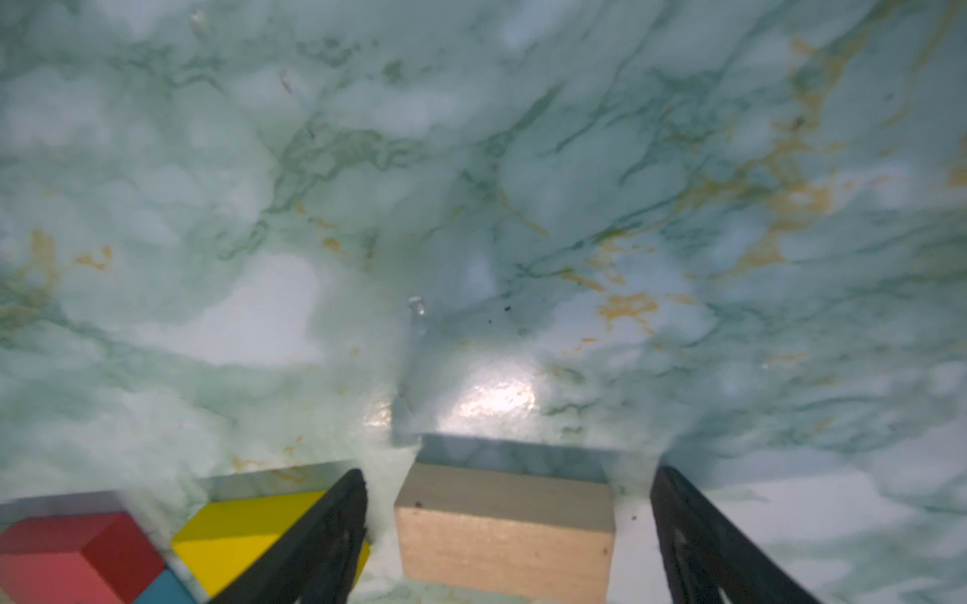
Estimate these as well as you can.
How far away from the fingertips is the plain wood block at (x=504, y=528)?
0.4 in in a straight line.
